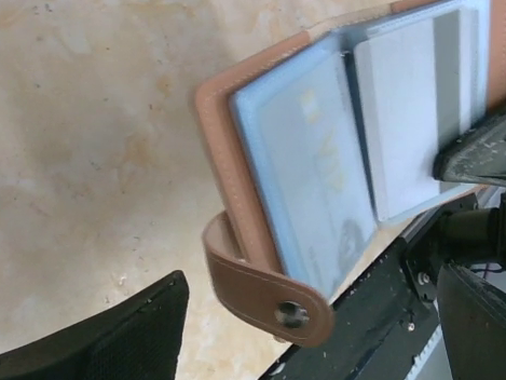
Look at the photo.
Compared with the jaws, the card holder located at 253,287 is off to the left.
